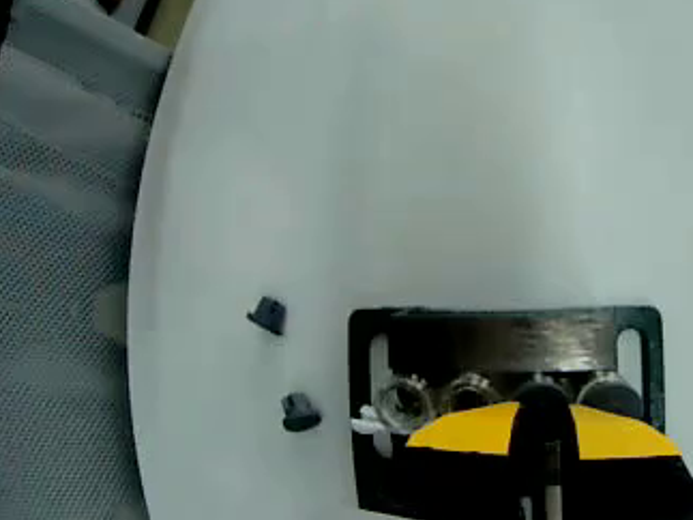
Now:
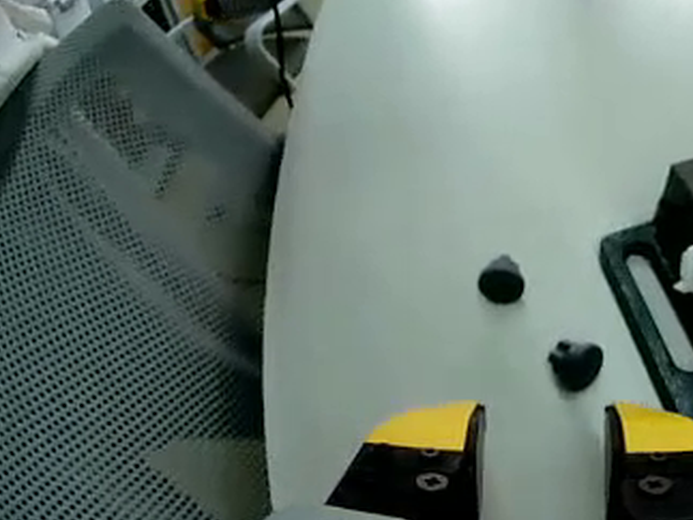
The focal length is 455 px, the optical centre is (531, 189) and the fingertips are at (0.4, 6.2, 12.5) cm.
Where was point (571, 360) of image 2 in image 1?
[292, 419]
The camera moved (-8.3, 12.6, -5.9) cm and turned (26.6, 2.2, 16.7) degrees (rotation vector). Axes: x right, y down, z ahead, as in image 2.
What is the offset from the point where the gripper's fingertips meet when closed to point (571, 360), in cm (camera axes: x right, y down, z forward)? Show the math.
Same point in image 1: (292, 419)
Lens distortion: too large to triangulate
Estimated depth ≈ 15.0 cm
Right of the camera ≈ 1.4 cm
Down from the camera ≈ 5.9 cm
Offset = (right, down, depth) - fingertips = (1.4, 5.9, 15.0) - (0.4, 6.2, 12.5) = (1.0, -0.3, 2.5) cm
Between the fingers? no
